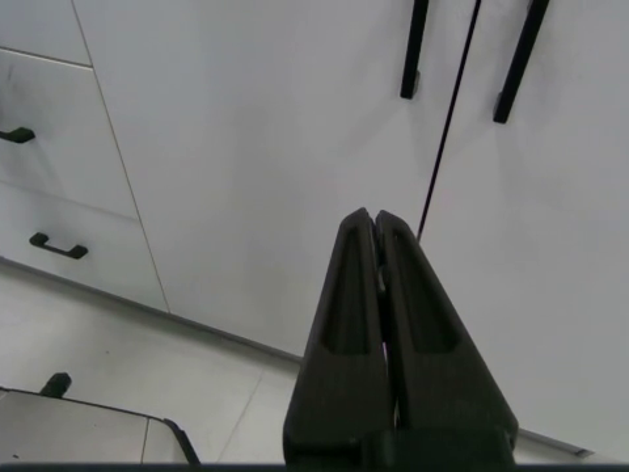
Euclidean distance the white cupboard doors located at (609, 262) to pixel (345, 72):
309 millimetres
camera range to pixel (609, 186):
349 millimetres
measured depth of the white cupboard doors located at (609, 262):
392 millimetres
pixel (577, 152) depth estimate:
342 millimetres
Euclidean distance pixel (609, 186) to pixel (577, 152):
44 millimetres
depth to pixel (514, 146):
359 millimetres
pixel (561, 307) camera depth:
446 millimetres
